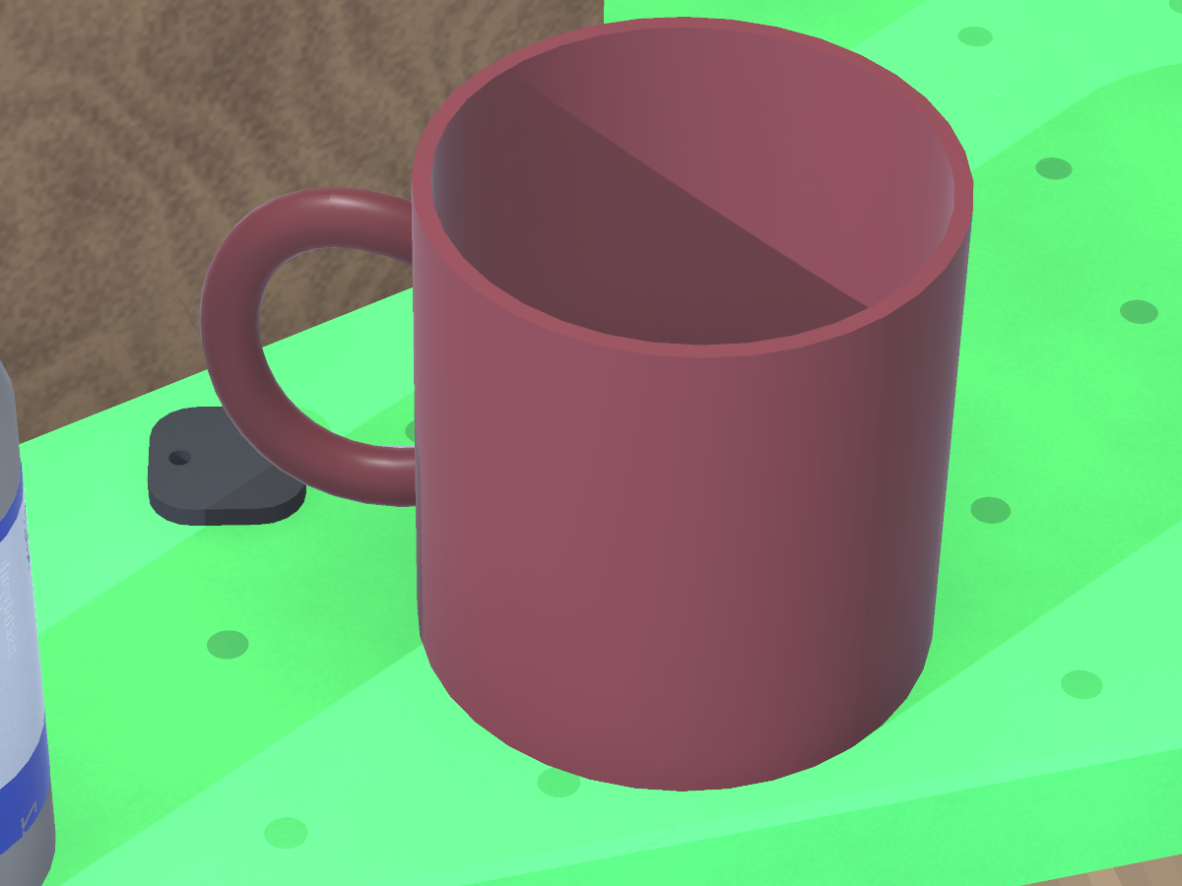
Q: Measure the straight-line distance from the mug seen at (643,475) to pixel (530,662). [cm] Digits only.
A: 5.0
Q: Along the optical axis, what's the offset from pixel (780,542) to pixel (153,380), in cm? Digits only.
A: 10.5
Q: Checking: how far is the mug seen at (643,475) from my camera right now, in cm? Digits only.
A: 64.4
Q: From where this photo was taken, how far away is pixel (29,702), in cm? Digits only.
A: 64.6
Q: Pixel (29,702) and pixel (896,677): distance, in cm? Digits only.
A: 14.5
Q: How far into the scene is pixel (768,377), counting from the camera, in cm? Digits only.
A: 63.3
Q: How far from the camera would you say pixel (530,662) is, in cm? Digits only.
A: 68.0
